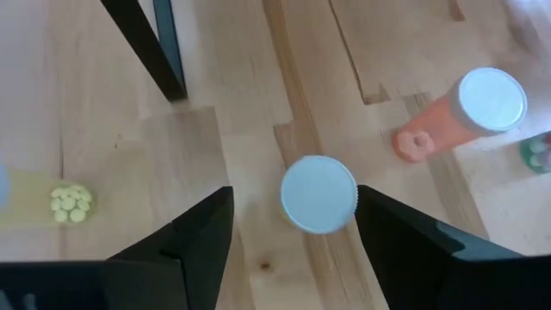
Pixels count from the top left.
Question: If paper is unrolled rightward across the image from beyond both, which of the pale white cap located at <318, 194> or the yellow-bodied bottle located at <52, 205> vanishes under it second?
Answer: the pale white cap

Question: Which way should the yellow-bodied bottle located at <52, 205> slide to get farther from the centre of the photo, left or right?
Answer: left

